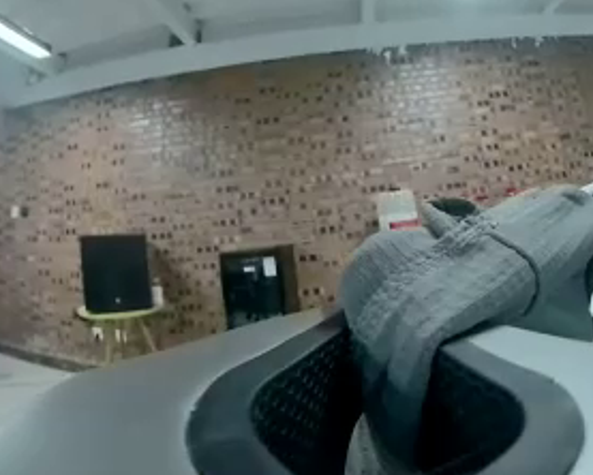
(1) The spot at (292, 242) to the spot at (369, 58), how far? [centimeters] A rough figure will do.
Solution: Approximately 150 cm.
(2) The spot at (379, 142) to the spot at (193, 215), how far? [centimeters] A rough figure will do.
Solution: Approximately 147 cm.
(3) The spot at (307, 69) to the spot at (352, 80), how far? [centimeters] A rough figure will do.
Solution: Approximately 36 cm.
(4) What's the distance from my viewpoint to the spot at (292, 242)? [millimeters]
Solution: The depth is 2354 mm.
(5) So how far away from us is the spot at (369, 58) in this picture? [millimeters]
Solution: Depth: 2153 mm.
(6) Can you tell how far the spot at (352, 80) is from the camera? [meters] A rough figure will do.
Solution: It's 2.19 m away.
